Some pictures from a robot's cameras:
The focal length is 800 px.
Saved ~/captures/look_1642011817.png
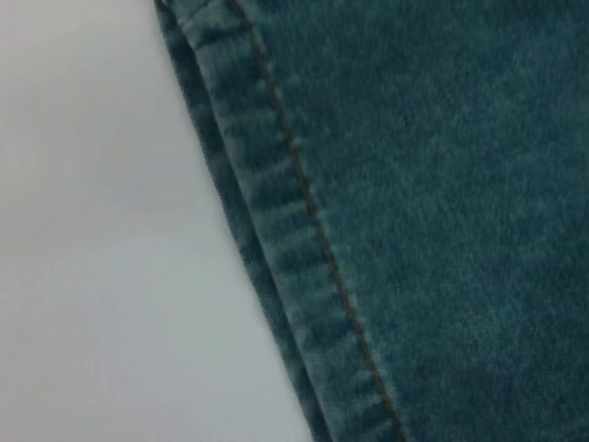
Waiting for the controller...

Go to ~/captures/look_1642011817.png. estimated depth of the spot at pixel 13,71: 22.3 centimetres
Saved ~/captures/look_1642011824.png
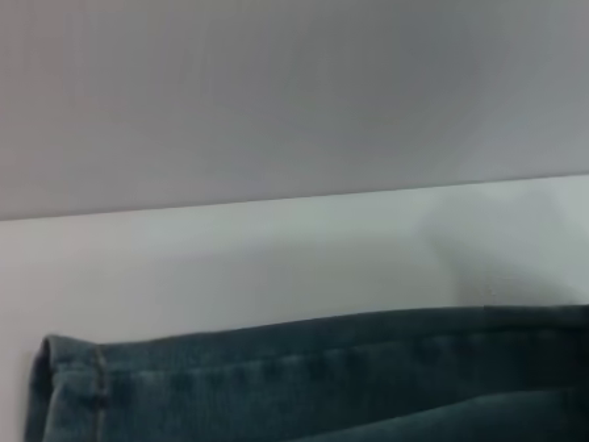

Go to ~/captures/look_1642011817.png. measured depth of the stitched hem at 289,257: 20.1 centimetres
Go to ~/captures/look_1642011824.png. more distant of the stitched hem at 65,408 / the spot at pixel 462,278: the spot at pixel 462,278
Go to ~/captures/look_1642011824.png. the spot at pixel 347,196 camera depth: 40.5 centimetres
